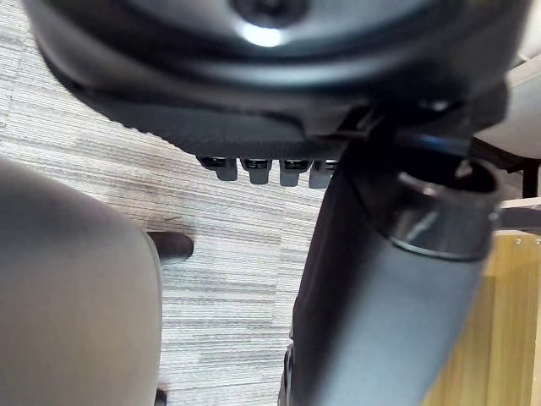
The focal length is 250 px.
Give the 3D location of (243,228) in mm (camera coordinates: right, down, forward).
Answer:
(-90, 29, 585)

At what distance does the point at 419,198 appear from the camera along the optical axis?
0.039 meters

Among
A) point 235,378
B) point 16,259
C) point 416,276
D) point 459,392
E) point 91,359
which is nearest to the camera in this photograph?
point 416,276

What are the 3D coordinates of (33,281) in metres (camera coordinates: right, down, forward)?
(-0.116, 0.030, 0.117)

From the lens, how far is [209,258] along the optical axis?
21.88 inches

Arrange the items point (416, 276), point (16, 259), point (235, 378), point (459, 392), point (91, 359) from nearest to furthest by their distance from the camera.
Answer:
point (416, 276) < point (16, 259) < point (91, 359) < point (459, 392) < point (235, 378)

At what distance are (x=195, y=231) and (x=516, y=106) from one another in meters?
0.729

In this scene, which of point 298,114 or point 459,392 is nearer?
point 298,114

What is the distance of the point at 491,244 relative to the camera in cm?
4.3

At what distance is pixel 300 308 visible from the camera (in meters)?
0.061

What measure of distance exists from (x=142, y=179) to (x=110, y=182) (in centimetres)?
5.5

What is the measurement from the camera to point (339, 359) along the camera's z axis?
0.168 feet

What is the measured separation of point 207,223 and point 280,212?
0.576 ft

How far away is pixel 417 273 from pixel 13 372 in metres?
0.152

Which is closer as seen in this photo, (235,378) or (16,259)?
(16,259)

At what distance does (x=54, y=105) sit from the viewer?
0.453m

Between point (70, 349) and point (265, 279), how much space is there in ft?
1.617

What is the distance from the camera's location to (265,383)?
0.600m

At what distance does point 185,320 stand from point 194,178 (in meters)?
0.305

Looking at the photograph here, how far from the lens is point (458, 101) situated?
0.143 feet

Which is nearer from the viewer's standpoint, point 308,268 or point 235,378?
point 308,268

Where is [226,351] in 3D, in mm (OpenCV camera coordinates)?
(-125, 304, 567)

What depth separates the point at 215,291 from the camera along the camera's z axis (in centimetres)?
56.1
